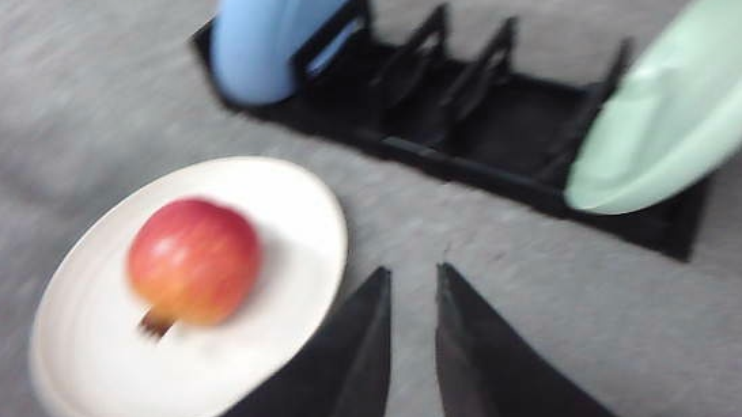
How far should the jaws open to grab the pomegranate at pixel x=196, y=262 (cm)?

Something like 8.0 cm.

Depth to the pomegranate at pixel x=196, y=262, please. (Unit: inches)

14.3 in or so.

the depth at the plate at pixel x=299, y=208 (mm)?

Roughly 444 mm.

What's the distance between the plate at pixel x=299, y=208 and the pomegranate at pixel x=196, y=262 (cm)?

Best guess: 9.6 cm.

